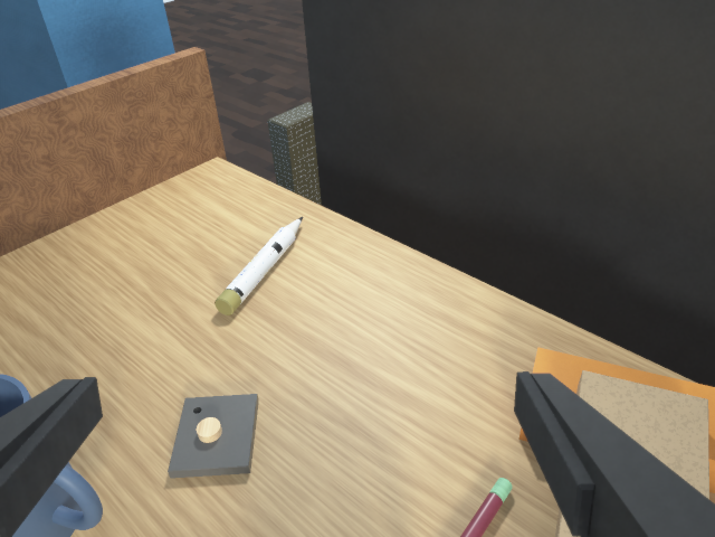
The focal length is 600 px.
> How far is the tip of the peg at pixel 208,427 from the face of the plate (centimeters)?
0.6
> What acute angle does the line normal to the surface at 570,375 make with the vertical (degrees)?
0
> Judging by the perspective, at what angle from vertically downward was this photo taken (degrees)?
52
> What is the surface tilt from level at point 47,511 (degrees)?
89
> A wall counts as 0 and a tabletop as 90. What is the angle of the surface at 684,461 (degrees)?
80
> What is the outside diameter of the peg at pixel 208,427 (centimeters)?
1.6
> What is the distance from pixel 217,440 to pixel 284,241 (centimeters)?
22.2
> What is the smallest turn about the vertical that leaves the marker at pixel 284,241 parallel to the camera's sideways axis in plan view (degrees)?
67
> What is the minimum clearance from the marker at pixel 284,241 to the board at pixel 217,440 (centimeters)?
9.2
